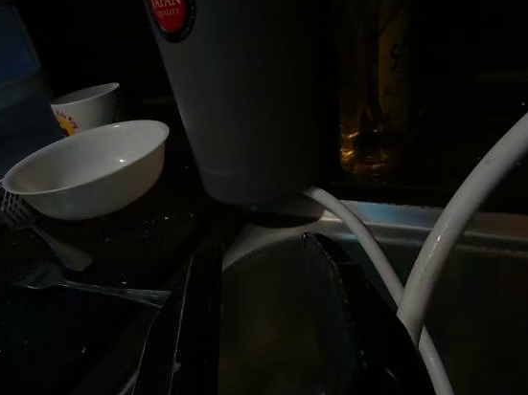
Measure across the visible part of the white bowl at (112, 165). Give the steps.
Actual size ≈ 12.4 cm
Endpoints: (23, 198), (163, 147)
Size in the image = √((163 − 23)² + (198 − 147)²) = 149 px
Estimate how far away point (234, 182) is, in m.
0.310
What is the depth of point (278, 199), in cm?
31.6
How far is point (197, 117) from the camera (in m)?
0.296
